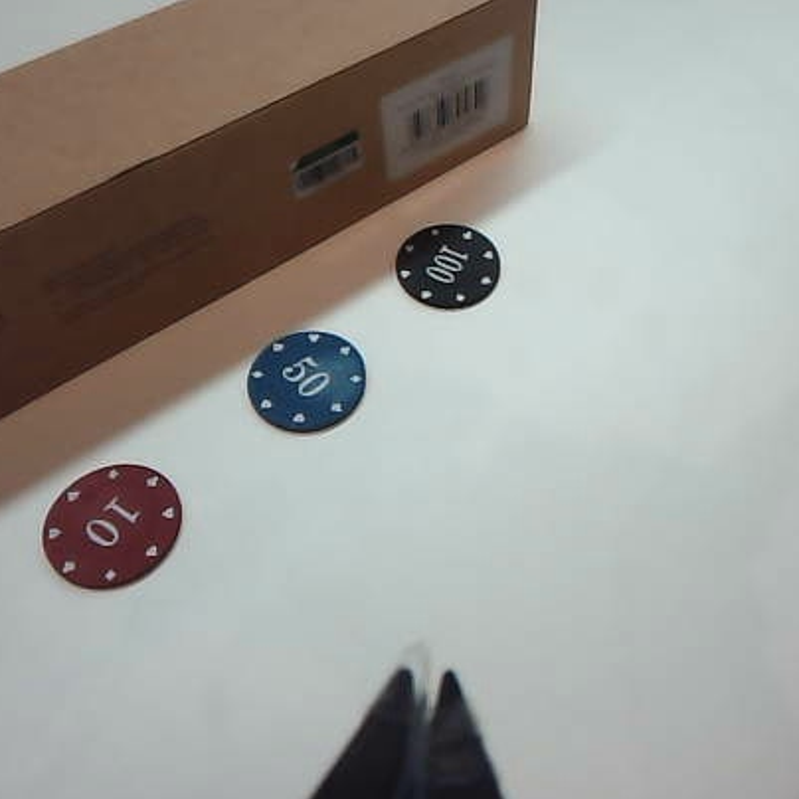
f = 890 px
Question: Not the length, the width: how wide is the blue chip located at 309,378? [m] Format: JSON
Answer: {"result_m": 0.038}

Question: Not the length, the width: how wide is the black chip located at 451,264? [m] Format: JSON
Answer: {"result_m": 0.038}

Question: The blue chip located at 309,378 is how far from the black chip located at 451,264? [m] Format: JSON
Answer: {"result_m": 0.069}

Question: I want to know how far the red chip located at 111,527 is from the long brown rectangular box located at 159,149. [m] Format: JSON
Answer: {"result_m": 0.112}

